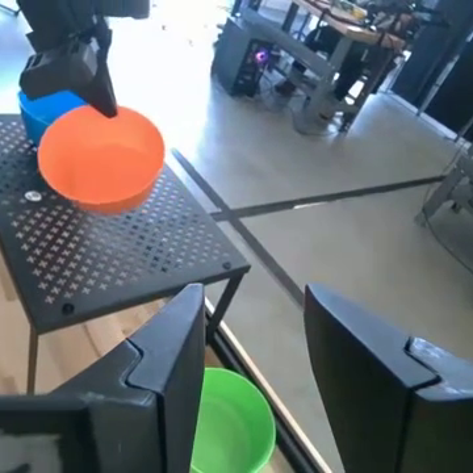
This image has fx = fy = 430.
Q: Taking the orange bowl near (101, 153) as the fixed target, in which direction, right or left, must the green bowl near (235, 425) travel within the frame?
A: left
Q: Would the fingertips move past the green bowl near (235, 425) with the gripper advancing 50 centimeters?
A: yes
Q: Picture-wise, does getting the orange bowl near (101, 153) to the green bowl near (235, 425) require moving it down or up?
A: down
